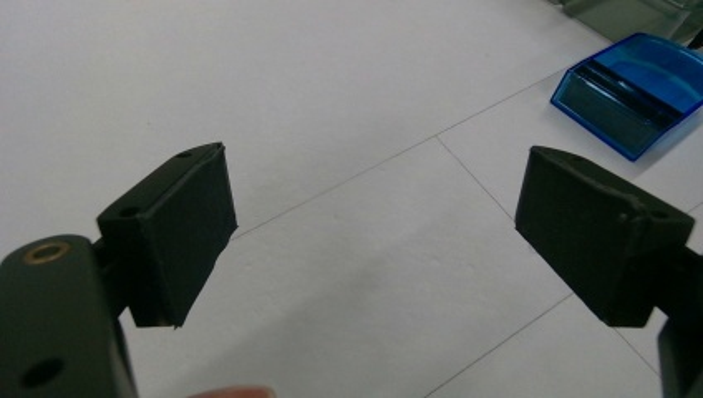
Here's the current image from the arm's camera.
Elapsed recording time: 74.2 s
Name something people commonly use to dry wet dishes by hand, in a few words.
A tea towel
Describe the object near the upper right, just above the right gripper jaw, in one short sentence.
It is a translucent blue plastic object that looks like a small case.
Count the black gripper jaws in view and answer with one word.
Two
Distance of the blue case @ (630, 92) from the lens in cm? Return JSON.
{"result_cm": 16.4}
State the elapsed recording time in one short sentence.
The elapsed recording time is 74.2 s.
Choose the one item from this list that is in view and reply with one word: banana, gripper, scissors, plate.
Gripper
